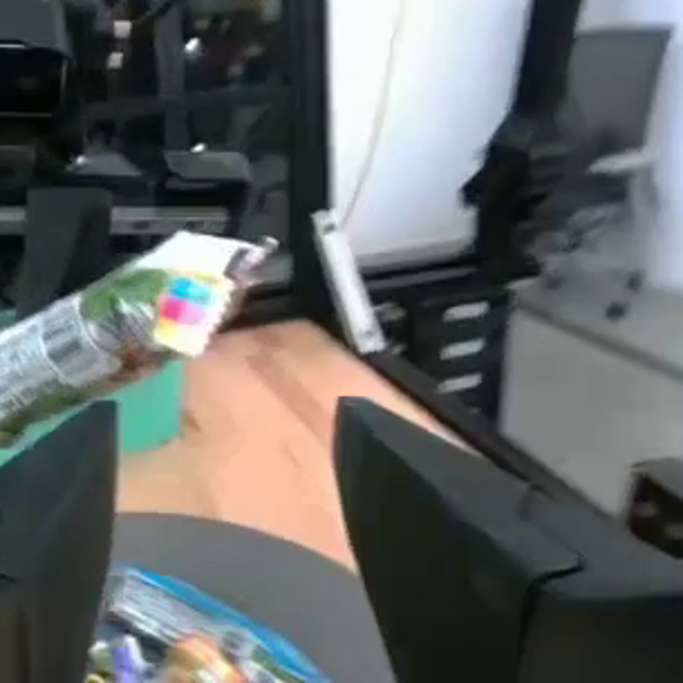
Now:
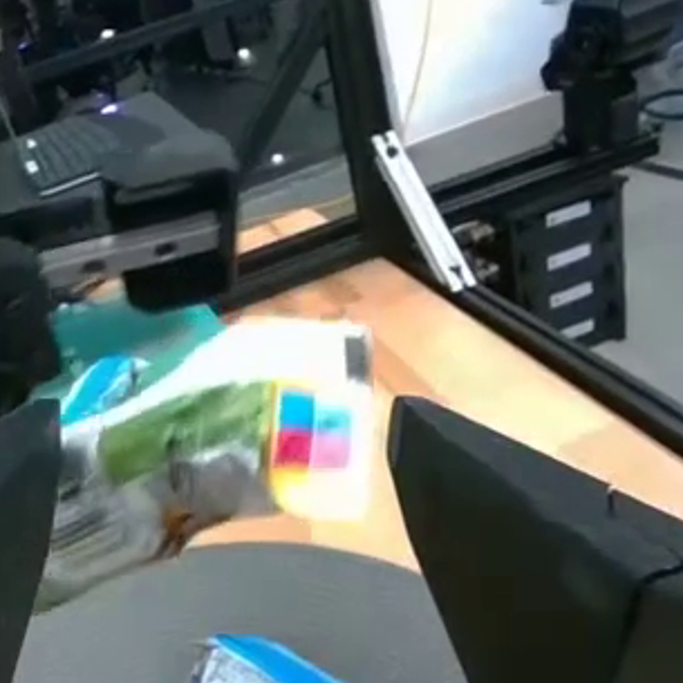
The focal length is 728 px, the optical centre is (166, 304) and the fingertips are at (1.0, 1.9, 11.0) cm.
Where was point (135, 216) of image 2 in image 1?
[175, 199]
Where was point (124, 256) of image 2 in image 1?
[163, 223]
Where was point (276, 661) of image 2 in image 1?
[183, 589]
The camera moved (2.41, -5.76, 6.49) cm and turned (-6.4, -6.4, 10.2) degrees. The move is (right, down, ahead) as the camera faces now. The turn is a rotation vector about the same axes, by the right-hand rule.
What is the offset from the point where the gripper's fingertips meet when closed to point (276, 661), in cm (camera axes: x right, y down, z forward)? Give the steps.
Match in image 1: (183, 589)
Lens distortion: small
Corrected for the turn = (183, 589) rotated by (6.4, 6.4, -10.2) degrees = (305, 488)
Disparity in y = 488 − 661 = -173 px
Pixels from centre = 488 − 304 = 184 px
Depth = (focal length × move down − pixels from centre × move ahead) ÷ disparity = (728 × (-5.76) − 184 × 6.49) ÷ (-173) = (-4193.28 − 1194.16) ÷ (-173) = -5387.44 ÷ (-173) = 31.1 cm
Right of the camera ≈ 4.8 cm
Down from the camera ≈ 15.4 cm
From the fingertips = (right, down, depth) − fingertips = (4.8, 15.4, 31.1) − (1.0, 1.9, 11.0) = (3.8, 13.5, 20.1) cm
Between the fingers? no
